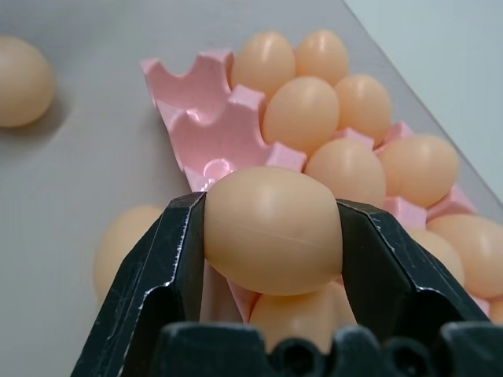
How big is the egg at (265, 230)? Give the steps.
Real size ≈ 3.8 cm
Endpoints: (204, 230), (340, 230)
Apparent size = 340 - 204 = 136 px
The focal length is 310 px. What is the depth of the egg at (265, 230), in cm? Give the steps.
Depth = focal length · real size / apparent size = 310 · 3.8 / 136 = 8.7 cm
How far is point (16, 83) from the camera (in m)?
0.140
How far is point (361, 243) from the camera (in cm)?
7.7
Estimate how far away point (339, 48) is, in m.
0.194
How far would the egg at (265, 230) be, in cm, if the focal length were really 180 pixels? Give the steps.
Depth = focal length · real size / apparent size = 180 · 3.8 / 136 = 5.0 cm
